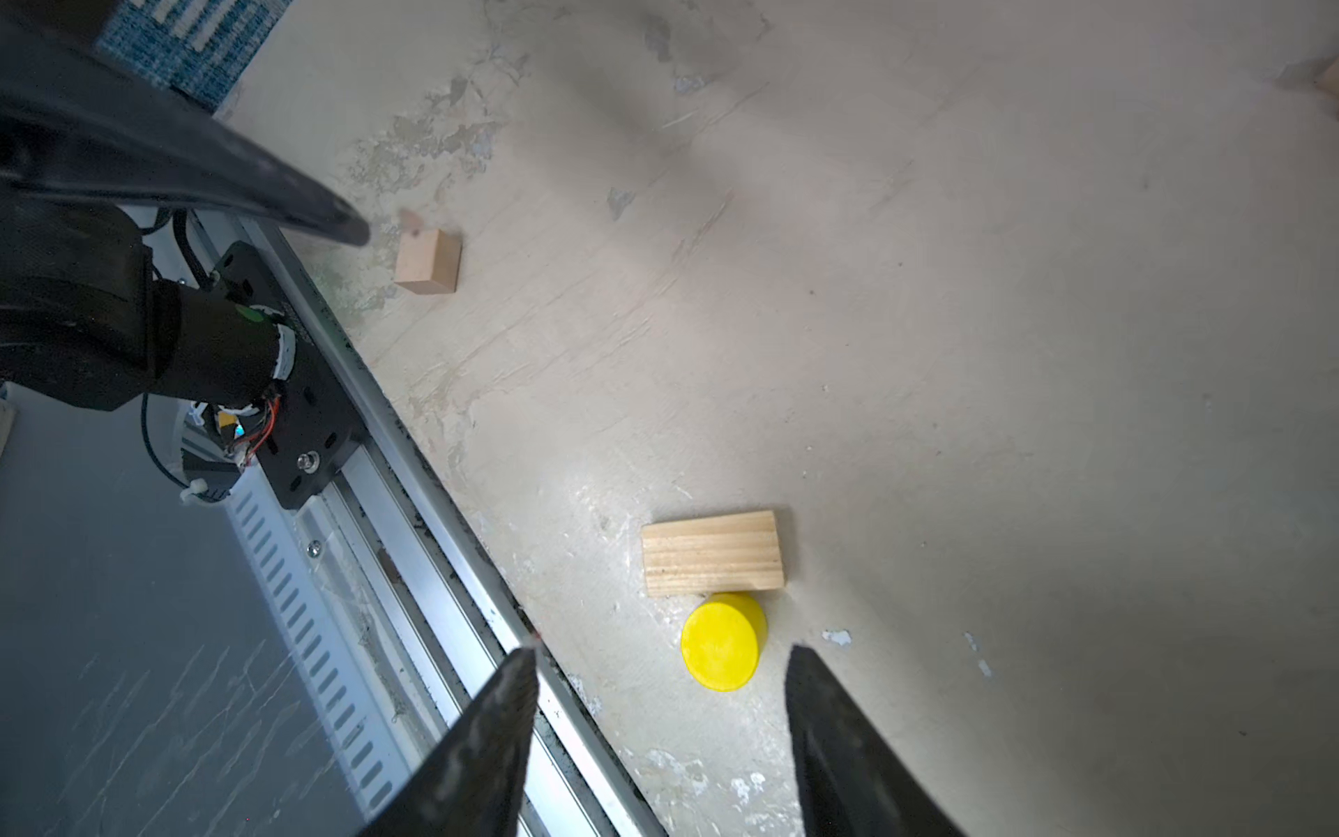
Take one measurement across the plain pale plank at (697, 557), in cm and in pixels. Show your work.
True size ≈ 5.9 cm
Edge pixels: (644, 564), (779, 548)
Size in the image = √((779 - 644)² + (564 - 548)²) = 136 px
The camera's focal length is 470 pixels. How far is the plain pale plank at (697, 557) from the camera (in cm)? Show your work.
Distance = focal length · true size / size in the image = 470 · 5.9 / 136 = 20.4 cm
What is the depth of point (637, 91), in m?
0.266
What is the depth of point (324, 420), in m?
0.294
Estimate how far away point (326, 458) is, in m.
0.287
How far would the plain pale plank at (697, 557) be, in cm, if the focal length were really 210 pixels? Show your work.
Distance = focal length · true size / size in the image = 210 · 5.9 / 136 = 9.1 cm
